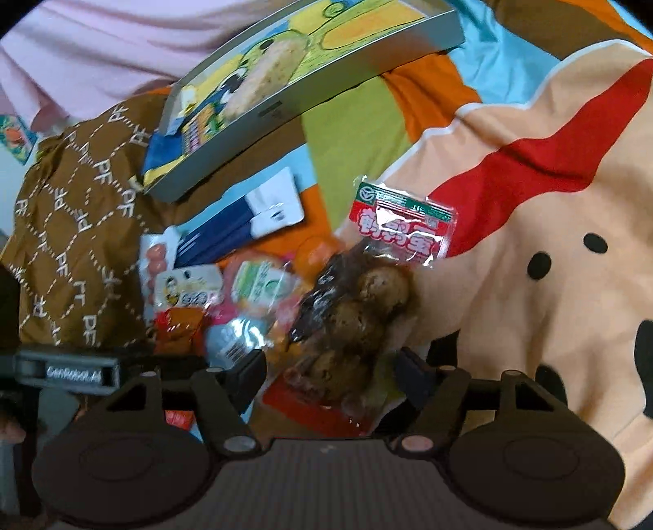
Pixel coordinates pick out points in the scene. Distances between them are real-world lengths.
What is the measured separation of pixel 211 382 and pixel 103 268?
27.1cm

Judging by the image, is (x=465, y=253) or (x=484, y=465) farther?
(x=465, y=253)

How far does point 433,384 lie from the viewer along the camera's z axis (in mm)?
90

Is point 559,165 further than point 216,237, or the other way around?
point 216,237

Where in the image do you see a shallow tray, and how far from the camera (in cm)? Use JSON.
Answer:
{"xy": [326, 87], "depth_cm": 21.0}

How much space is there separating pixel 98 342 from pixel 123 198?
0.166m

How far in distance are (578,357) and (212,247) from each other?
0.249 metres

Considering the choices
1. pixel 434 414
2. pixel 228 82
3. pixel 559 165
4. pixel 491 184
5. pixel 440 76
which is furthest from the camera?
pixel 228 82

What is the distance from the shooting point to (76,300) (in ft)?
0.925

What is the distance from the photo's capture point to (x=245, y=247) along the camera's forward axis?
0.227m

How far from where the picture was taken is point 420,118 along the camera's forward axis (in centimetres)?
18.5

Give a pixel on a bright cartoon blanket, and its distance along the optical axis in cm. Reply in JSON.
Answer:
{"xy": [530, 253], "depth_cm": 12.2}

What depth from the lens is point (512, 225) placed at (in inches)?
5.49

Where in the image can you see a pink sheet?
(102, 44)

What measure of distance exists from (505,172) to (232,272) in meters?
0.203

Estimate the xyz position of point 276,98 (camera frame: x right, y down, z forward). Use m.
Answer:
(-0.042, -0.149, 0.209)

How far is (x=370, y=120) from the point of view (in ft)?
0.666

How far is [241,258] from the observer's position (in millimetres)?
220

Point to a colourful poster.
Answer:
[14, 138]

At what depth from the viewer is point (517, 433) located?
0.052 meters

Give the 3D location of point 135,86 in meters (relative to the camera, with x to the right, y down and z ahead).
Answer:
(-0.327, -0.334, 0.352)
